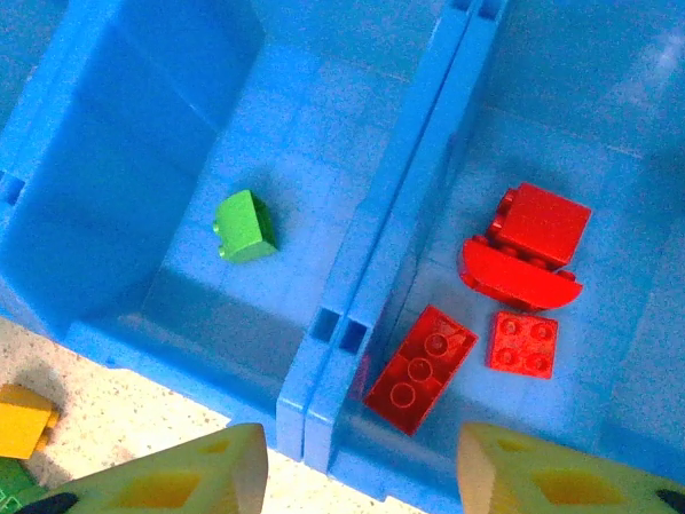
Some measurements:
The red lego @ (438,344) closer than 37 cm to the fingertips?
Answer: Yes
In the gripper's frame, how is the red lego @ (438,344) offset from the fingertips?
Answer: 4.3 cm right, then 6.7 cm down, then 13.4 cm forward
